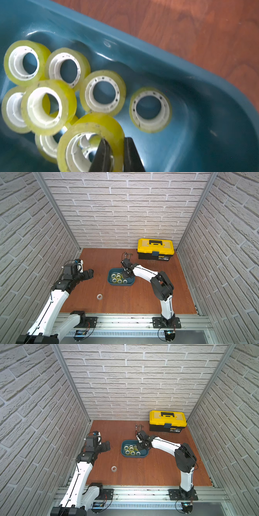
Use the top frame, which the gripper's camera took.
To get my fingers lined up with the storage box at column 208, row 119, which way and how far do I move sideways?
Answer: Right by 81 mm
